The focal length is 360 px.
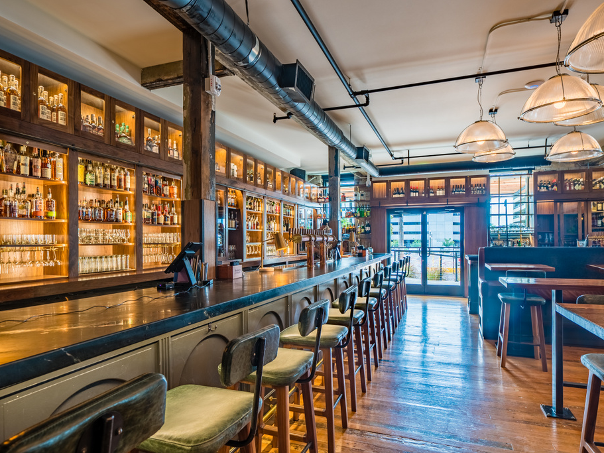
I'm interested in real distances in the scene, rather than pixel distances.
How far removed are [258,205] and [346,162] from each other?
3029 mm

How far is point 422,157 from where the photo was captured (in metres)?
9.14

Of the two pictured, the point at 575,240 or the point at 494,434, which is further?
the point at 575,240

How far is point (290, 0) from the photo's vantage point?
3.09 m

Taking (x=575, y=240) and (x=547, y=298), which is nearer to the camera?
(x=547, y=298)

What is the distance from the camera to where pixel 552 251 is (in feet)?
17.1

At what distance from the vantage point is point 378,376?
376 centimetres

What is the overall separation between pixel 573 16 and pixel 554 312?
2884 mm

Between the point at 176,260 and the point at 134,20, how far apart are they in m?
2.52

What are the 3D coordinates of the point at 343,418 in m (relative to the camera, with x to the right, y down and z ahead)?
(0.33, 1.49, 2.74)

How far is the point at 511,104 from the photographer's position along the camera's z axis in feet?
18.4

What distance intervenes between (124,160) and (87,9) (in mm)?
1528

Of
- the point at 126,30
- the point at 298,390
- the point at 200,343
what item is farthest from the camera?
the point at 126,30

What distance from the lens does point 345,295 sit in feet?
8.46

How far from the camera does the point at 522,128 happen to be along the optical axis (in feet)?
22.6

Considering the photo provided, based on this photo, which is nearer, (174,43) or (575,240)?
(174,43)

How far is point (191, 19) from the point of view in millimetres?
2477

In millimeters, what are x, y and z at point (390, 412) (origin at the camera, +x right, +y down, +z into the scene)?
(739, 1549, 2942)

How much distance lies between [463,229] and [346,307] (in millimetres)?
7575

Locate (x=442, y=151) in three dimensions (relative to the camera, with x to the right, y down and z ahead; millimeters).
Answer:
(3492, -1856, 8689)

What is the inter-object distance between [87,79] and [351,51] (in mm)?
2951

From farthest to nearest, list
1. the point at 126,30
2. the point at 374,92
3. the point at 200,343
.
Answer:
1. the point at 374,92
2. the point at 126,30
3. the point at 200,343

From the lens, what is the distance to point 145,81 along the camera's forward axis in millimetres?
4363
